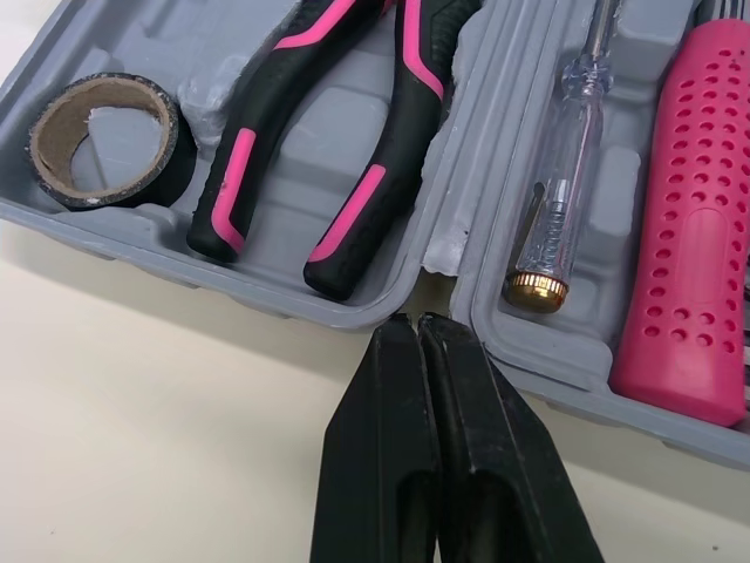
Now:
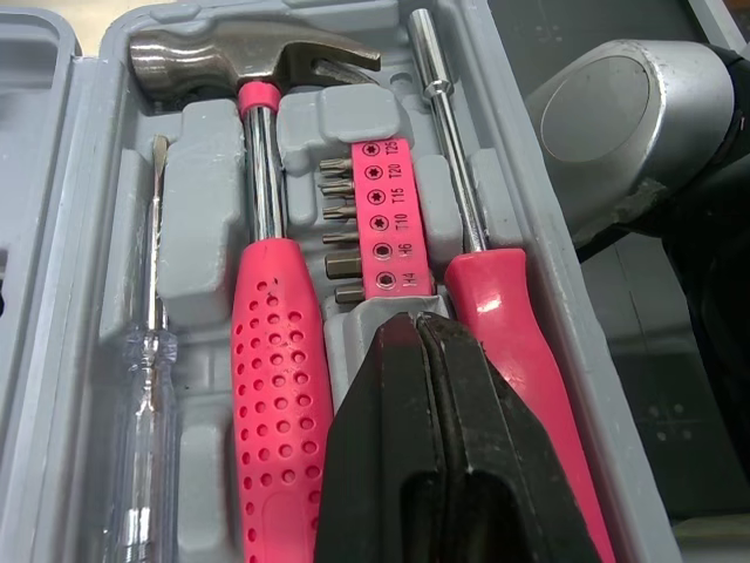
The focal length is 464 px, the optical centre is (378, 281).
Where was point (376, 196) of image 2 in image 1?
out of view
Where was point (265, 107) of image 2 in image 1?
out of view
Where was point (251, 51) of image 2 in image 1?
out of view
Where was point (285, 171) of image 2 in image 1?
out of view
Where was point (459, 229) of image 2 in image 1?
out of view
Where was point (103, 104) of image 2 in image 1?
out of view
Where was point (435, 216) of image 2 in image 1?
out of view
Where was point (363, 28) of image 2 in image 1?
out of view
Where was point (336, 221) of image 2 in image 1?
out of view
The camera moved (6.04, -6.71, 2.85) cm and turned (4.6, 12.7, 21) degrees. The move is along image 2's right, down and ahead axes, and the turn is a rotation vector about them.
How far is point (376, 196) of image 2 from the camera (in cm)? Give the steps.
Match in image 1: out of view, so can't triangulate
Depth by eye ≈ 12.1 cm
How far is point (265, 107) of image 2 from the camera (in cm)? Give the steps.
Match in image 1: out of view, so can't triangulate
Depth by eye ≈ 12.9 cm
